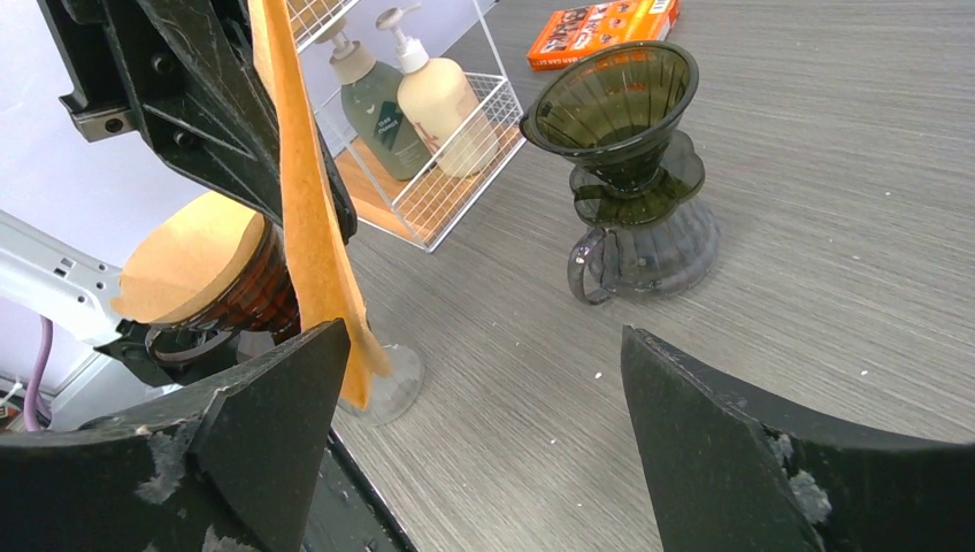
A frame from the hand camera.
from the fingertips, is the dark green dripper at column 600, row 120 under 20 cm away
(Y/N) Answer: N
How far should you strafe to line up with the brown paper coffee filter at column 184, row 265 (cm)? Answer: left 18.5 cm
Ignoring left-right and up-down, how far ahead of the fingers along the tool axis is the brown paper coffee filter at column 184, row 265 (cm)? Answer: 11.6 cm
